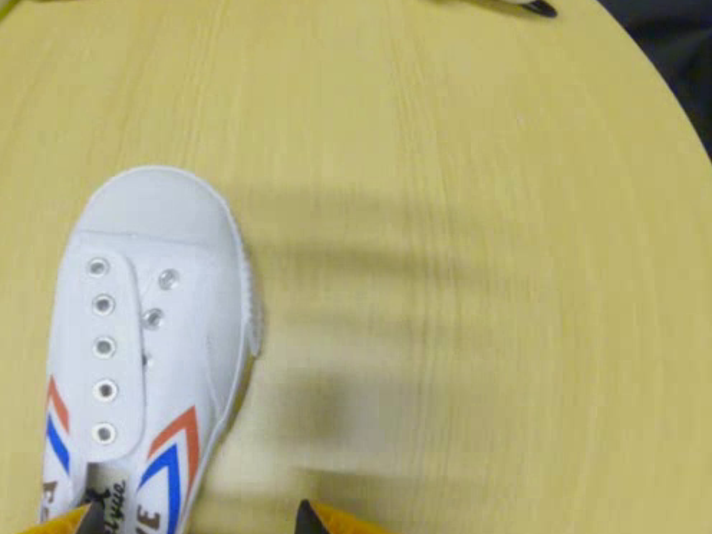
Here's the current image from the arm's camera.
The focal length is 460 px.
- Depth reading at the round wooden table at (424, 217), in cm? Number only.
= 22.8
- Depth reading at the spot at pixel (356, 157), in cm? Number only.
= 23.9
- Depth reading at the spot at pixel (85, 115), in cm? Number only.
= 23.2
